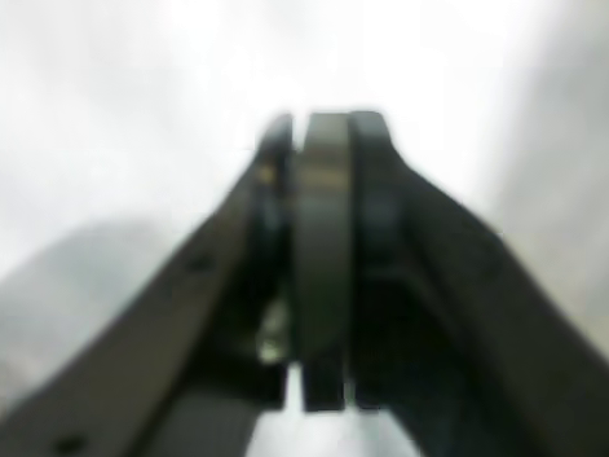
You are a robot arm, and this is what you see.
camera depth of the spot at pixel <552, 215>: 201 millimeters.
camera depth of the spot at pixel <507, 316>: 75 millimeters.
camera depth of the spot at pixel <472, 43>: 196 millimeters.
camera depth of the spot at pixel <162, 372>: 70 millimeters.
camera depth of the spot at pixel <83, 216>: 180 millimeters.
